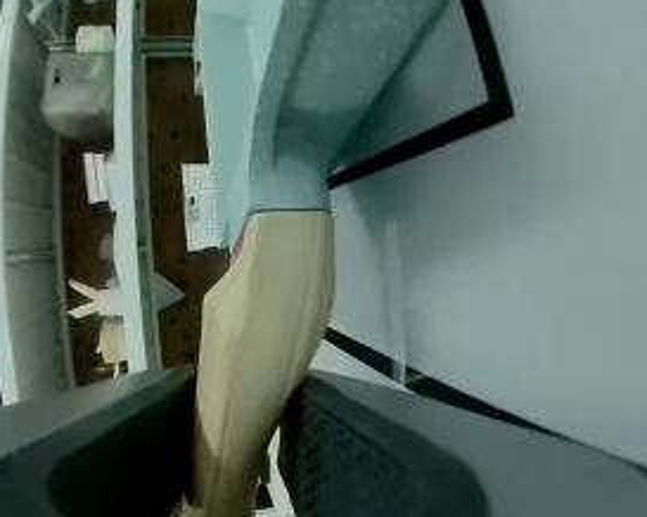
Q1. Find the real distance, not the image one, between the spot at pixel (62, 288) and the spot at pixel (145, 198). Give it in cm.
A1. about 56.7 centimetres

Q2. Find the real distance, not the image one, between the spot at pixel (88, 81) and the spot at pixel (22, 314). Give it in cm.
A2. about 81.8 centimetres

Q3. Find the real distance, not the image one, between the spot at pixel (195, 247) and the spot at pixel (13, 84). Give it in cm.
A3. about 86.9 centimetres

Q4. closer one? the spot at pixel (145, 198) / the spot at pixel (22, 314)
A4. the spot at pixel (22, 314)

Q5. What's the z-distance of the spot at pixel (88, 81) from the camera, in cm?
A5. about 86.9 centimetres

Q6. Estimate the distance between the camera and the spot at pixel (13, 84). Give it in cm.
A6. about 81.4 centimetres

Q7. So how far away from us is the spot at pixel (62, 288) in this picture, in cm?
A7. about 134.1 centimetres

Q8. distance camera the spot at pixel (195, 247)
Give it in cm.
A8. about 98.3 centimetres

